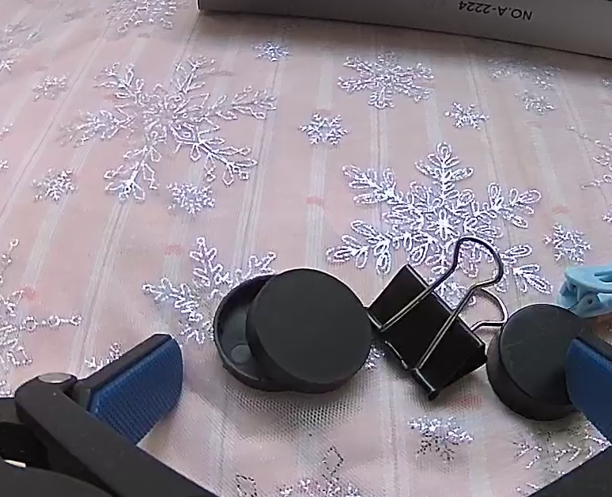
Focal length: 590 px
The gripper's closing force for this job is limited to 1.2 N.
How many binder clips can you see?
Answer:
Just one
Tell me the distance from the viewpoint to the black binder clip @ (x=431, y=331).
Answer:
15.2 cm
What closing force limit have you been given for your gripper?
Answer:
1.2 N
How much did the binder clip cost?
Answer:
I can't tell the binder clip's price from this photo.
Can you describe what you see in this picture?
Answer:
Between two blue-padded gripper fingers, round black cap-like pieces and a black binder clip lie on a pale pink cloth with silvery snowflakes, with part of a light blue clip at the right and a grey object at the top.
